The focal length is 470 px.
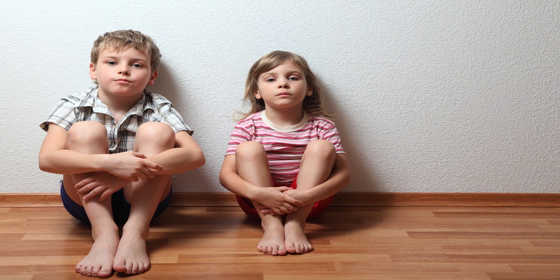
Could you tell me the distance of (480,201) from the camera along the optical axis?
1.56 metres

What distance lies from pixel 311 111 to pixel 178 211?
51 centimetres

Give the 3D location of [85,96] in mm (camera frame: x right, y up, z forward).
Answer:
(-537, 121, 1307)

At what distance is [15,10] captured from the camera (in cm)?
138

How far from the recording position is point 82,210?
1204mm

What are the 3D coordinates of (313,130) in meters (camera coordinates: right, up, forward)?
(0.10, 0.03, 1.40)

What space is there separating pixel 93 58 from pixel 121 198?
1.30 ft

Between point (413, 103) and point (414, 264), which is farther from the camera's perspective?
point (413, 103)

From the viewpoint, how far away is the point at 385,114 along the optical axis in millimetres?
1505

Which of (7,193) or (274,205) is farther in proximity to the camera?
(7,193)

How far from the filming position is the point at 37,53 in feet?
4.60

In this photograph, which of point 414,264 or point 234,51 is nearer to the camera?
point 414,264

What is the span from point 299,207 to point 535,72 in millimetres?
896

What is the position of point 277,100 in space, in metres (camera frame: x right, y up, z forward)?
(-0.01, 0.11, 1.33)

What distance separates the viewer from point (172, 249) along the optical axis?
1138 mm

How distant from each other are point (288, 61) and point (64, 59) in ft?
2.20

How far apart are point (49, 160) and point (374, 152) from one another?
0.94 metres

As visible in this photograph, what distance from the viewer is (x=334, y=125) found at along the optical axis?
1419mm

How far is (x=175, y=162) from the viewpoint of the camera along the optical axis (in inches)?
44.6

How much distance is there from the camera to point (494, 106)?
1513 mm

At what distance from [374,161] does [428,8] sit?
1.65 ft
